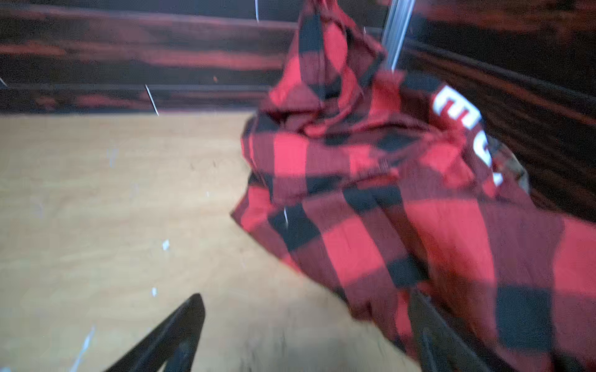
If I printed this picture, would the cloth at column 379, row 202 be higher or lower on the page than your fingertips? Higher
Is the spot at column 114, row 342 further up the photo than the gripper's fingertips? No
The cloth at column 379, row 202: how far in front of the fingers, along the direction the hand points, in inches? 2.8
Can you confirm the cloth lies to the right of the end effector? Yes
